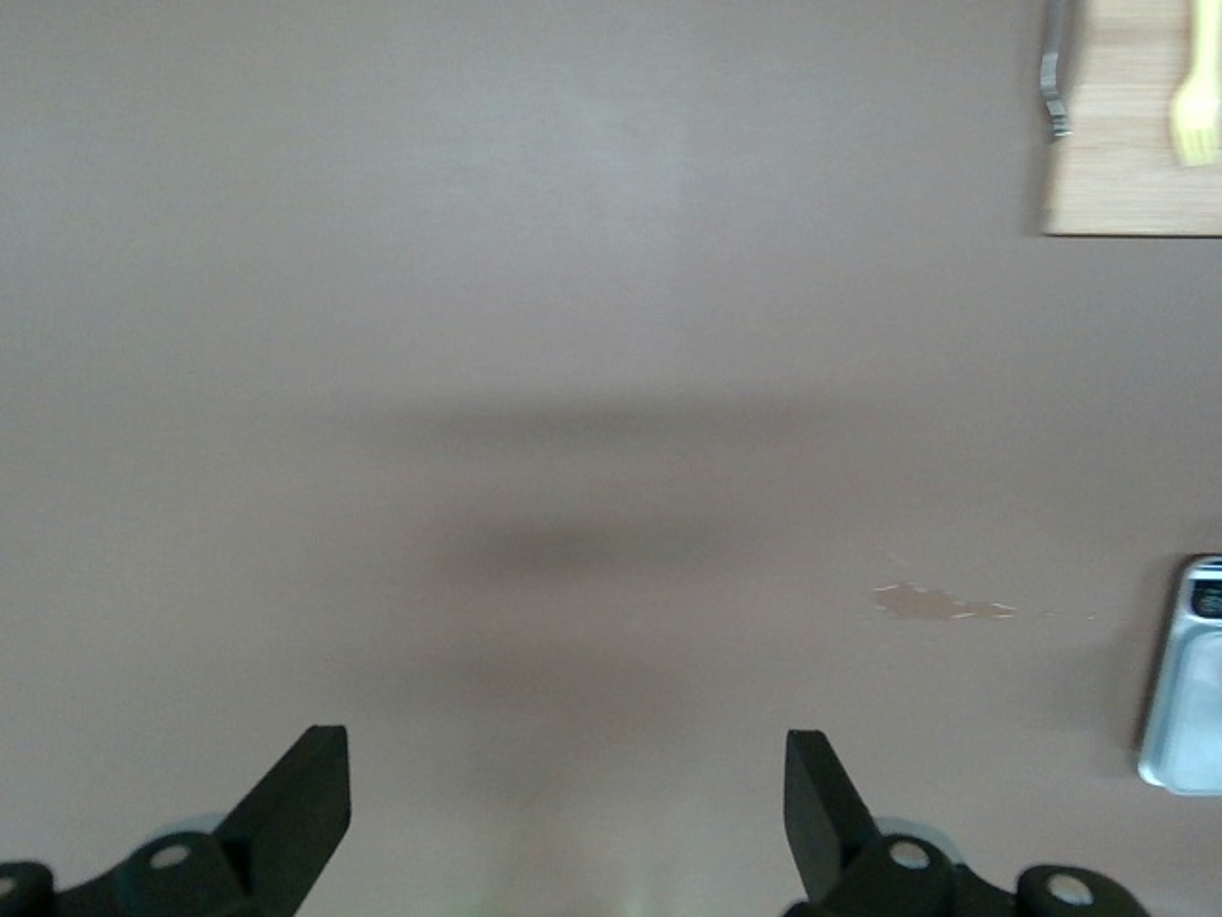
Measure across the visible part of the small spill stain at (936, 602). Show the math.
True size ≈ 11.3 cm
Opposite edges: (874, 598), (1013, 609)
Apparent size = √((1013 − 874)² + (609 − 598)²) = 139 px
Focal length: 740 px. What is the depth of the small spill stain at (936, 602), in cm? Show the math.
Depth = focal length × true size / apparent size = 740 × 11.3 / 139 = 60.2 cm
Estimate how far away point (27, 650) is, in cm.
57.8
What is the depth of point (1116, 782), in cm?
63.1
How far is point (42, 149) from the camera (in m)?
0.478
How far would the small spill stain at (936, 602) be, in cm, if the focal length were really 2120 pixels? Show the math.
Depth = focal length × true size / apparent size = 2120 × 11.3 / 139 = 172.3 cm
